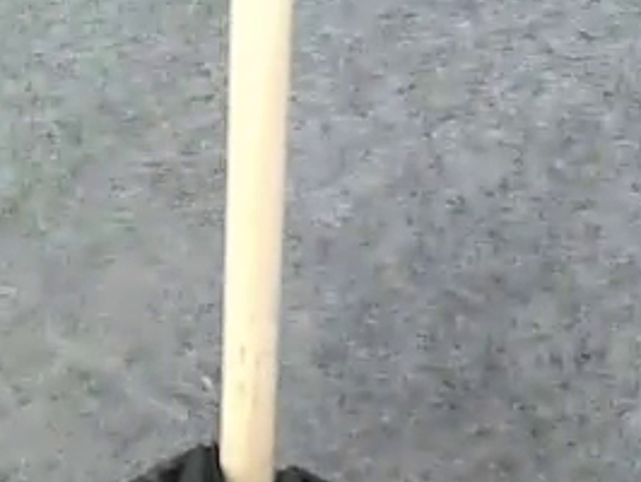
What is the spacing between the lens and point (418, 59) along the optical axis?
298 mm

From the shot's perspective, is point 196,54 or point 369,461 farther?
point 196,54

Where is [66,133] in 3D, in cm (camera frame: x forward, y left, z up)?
(30.7, 7.2, 3.0)

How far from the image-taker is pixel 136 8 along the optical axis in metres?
0.33

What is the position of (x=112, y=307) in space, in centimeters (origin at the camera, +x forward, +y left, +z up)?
(27.7, 5.3, -1.7)

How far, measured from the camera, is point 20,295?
0.28 meters

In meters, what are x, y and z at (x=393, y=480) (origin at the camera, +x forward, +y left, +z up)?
(0.243, -0.017, -0.054)

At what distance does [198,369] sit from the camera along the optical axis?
26.6 cm

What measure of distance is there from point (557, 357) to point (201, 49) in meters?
0.14

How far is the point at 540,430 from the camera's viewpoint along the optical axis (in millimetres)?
245

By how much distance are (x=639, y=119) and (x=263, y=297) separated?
18.0 cm

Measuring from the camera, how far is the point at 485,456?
0.798 feet

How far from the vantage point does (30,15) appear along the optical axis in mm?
332

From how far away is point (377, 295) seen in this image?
10.40 inches

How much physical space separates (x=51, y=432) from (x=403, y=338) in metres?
0.09

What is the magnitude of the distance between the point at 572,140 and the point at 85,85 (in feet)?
0.45

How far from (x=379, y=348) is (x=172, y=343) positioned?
0.05 m

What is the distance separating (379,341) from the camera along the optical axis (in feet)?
0.85

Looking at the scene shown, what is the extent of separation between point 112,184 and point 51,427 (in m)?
0.07
